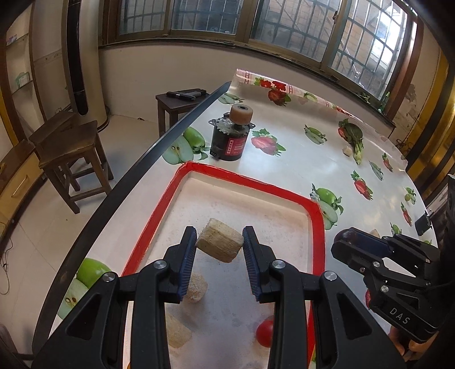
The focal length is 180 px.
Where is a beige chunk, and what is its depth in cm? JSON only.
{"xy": [220, 241], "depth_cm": 10.6}
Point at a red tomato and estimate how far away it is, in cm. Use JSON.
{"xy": [264, 332], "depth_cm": 12.0}
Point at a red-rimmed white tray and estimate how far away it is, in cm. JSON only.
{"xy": [286, 220], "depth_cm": 23.3}
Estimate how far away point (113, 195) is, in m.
0.20
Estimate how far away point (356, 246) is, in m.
0.12
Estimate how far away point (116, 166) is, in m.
1.22
